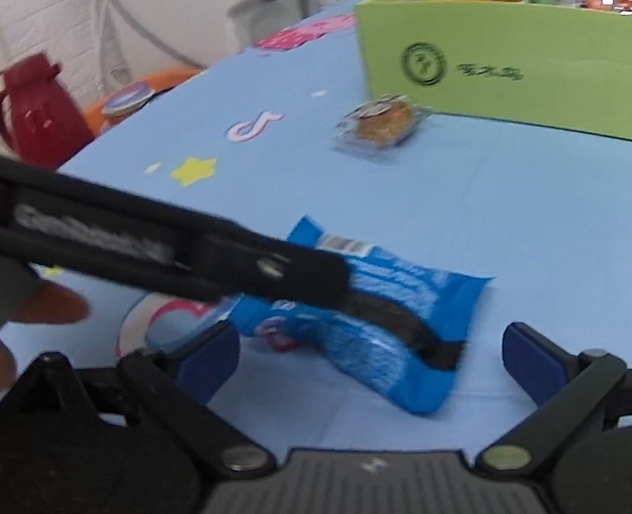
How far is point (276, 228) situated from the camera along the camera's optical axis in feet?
0.87

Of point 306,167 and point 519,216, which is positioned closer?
point 519,216

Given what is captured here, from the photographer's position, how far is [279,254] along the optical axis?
12.5 cm

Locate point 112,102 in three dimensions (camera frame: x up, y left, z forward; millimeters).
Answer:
(298, 423, 802)

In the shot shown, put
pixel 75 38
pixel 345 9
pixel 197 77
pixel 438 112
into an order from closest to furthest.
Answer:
pixel 438 112 < pixel 197 77 < pixel 345 9 < pixel 75 38

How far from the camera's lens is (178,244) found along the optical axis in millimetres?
102

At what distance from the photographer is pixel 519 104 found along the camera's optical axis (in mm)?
286

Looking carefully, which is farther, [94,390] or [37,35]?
[37,35]

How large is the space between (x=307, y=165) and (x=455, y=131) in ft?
0.36

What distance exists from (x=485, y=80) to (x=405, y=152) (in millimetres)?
82

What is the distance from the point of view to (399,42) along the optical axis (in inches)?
12.09

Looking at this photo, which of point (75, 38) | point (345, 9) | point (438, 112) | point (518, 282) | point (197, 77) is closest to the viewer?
point (518, 282)

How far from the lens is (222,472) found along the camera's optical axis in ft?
0.19

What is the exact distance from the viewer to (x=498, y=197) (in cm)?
24.1

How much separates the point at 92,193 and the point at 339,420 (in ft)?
0.41

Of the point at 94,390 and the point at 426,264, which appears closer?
the point at 94,390

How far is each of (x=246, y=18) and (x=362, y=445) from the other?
2.639 ft

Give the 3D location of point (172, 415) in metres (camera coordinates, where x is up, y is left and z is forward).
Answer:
(-0.027, 0.025, 0.070)

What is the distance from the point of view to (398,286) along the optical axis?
7.08 inches

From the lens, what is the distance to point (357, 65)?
45.7cm

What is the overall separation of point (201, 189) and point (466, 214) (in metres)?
0.19

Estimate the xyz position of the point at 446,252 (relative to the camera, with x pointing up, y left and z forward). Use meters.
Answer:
(0.002, -0.065, 0.219)

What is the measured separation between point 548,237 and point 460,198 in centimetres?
5.9
